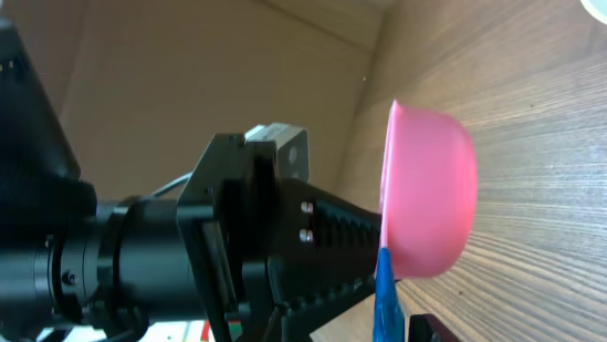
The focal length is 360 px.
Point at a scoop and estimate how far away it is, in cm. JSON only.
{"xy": [428, 177], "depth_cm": 12.4}
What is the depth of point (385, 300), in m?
0.10
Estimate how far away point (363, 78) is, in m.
0.89
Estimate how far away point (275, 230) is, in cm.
14.8
